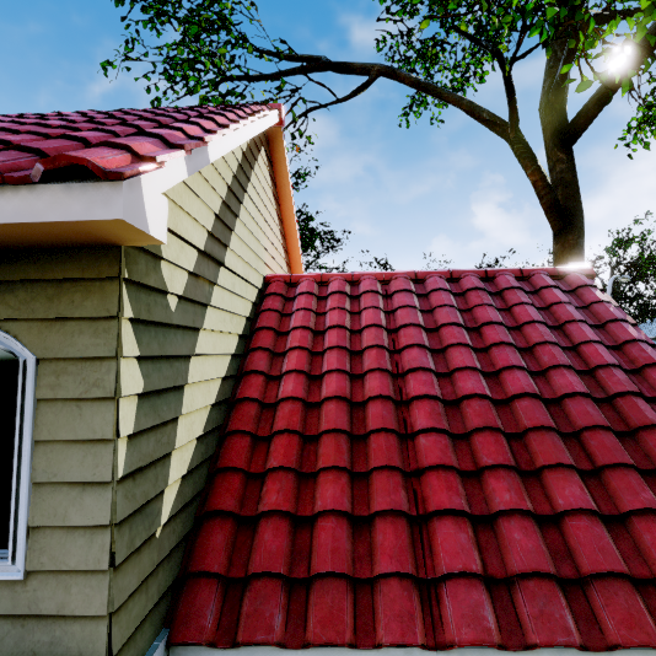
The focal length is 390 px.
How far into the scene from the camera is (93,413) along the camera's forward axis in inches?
97.7

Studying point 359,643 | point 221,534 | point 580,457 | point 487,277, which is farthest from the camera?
point 487,277

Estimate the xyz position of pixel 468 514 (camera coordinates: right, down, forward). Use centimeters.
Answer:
(123, 161, 346)

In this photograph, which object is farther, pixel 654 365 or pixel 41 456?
pixel 654 365

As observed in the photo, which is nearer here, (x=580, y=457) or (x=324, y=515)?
(x=324, y=515)

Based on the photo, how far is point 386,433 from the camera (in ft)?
13.4

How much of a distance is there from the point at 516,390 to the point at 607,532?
1.50 m

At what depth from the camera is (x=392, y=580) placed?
3.09 meters

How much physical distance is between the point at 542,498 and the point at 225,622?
281cm

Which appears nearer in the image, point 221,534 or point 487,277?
point 221,534

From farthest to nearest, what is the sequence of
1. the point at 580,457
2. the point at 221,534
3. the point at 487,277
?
1. the point at 487,277
2. the point at 580,457
3. the point at 221,534

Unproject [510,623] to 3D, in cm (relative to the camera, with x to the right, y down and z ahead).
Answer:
(132, 212, 290)

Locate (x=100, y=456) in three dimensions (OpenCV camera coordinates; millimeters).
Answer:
(-1384, 774, 2465)

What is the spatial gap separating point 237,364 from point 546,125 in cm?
1302

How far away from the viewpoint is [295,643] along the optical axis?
2902mm

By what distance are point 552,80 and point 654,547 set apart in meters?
13.9

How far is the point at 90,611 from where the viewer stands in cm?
241

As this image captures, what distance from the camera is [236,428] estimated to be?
13.8 feet

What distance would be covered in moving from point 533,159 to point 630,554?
11.8 metres

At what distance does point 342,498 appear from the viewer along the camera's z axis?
3592 millimetres

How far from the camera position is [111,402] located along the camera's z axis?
248 centimetres

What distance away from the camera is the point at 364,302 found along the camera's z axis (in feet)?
19.1

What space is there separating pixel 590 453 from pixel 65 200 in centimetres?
469
